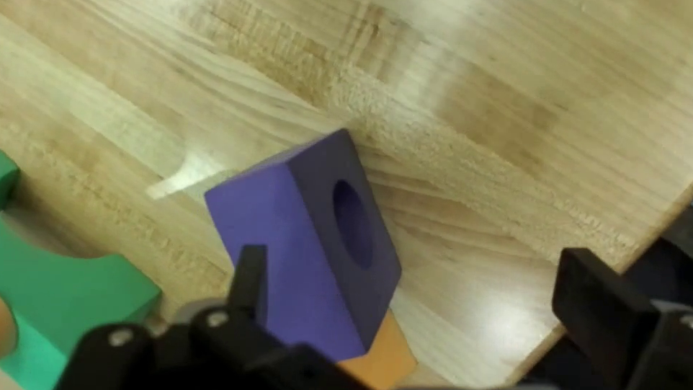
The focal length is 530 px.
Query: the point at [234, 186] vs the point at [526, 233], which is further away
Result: the point at [526, 233]
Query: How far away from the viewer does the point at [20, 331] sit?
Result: around 23.7 cm
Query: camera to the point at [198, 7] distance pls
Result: around 25.3 cm
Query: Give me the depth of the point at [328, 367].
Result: around 9.0 cm
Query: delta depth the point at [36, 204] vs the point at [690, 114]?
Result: around 10.5 cm
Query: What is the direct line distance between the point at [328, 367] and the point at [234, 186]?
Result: around 10.5 cm
